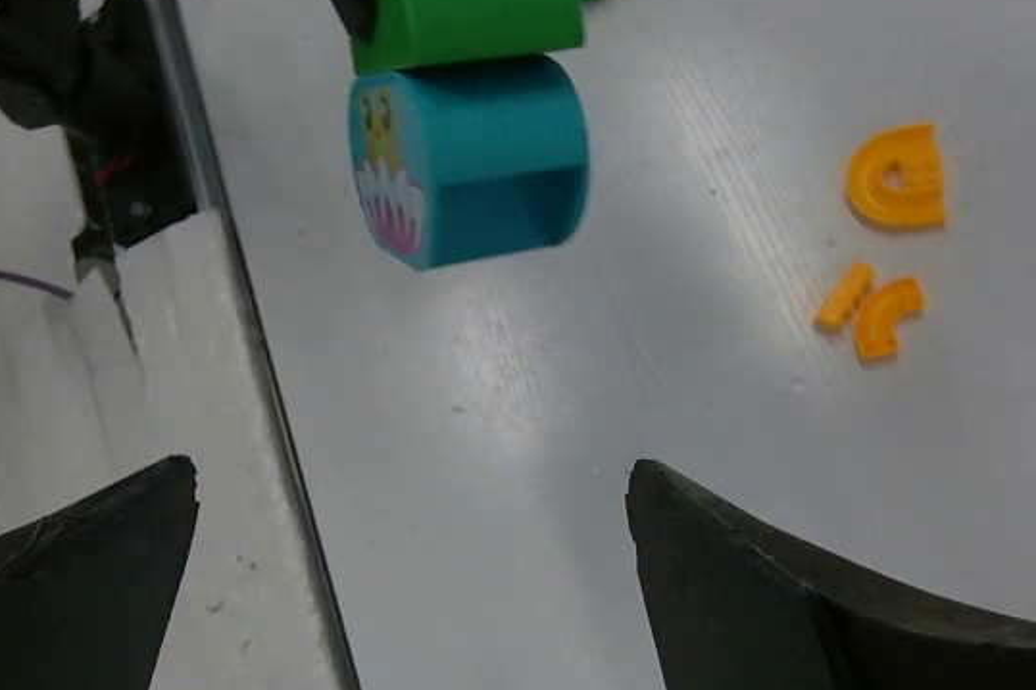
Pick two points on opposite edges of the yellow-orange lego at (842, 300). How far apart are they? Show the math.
Real size: about 3.4 cm
Edges: (822, 328), (869, 266)
Apparent size = sqrt((869 - 822)^2 + (328 - 266)^2) = 78 px
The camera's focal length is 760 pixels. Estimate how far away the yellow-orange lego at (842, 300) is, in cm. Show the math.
Depth = focal length * real size / apparent size = 760 * 3.4 / 78 = 33.1 cm
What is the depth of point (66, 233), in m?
0.593
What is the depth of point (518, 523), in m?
0.412
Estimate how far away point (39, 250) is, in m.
0.602
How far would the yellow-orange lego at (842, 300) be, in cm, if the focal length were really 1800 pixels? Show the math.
Depth = focal length * real size / apparent size = 1800 * 3.4 / 78 = 78.5 cm
